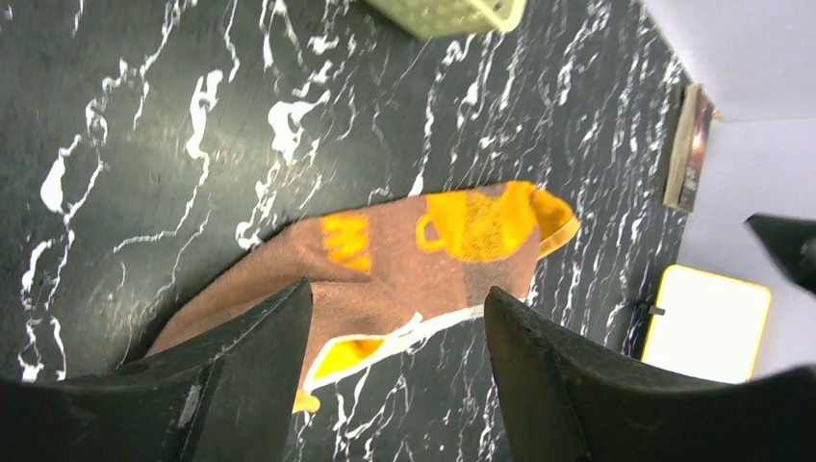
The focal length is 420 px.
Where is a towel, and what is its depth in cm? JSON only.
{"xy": [403, 260], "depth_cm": 35.4}
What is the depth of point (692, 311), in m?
0.710
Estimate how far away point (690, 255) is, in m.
0.851
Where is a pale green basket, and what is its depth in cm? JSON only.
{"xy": [432, 18], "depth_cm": 29.7}
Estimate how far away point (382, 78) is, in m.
0.320
